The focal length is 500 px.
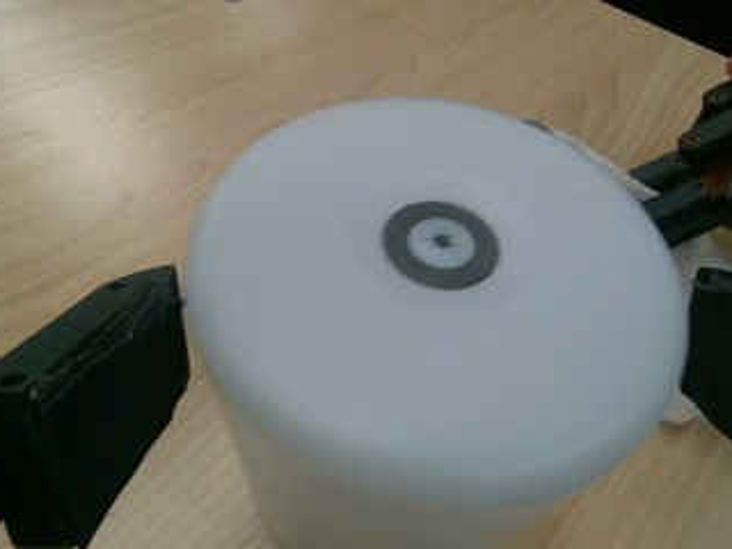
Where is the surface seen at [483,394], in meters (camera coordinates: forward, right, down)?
(0.062, 0.015, 0.015)

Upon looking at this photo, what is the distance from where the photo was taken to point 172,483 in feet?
0.553

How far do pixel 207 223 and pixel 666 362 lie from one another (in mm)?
70

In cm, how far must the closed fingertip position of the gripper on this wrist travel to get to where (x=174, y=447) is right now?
11.4

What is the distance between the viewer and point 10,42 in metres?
0.320

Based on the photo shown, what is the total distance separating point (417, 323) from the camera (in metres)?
0.068

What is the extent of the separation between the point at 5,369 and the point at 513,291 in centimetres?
6.7

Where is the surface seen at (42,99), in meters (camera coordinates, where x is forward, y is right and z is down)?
(0.288, -0.185, -0.100)

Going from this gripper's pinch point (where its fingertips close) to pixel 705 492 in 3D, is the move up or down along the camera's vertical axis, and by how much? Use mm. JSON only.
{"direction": "down", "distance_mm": 73}

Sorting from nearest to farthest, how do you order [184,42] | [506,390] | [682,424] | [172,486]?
[506,390] < [172,486] < [682,424] < [184,42]

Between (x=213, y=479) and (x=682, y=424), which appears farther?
(x=682, y=424)

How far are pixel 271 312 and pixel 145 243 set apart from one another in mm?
185

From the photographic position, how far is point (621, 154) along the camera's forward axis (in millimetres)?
297

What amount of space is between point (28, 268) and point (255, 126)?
135mm

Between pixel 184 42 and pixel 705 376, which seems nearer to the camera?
pixel 705 376

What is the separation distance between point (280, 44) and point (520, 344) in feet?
1.092

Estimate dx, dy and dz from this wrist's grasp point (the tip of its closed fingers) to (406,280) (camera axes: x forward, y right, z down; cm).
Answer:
(-4.1, -0.7, -0.7)

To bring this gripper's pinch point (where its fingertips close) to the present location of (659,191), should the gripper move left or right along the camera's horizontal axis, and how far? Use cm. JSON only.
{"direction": "right", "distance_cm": 10.7}

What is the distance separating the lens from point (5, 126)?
271mm

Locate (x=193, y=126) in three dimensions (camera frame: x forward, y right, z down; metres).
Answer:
(0.283, -0.097, -0.083)

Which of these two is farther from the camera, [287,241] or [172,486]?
[172,486]

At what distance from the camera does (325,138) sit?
8.9cm

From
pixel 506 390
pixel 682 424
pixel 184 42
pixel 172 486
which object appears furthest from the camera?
pixel 184 42

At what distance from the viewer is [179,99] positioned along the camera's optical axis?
11.71 inches

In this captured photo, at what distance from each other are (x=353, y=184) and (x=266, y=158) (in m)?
0.016

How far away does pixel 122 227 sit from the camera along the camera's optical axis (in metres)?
0.234

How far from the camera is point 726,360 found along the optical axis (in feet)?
0.239
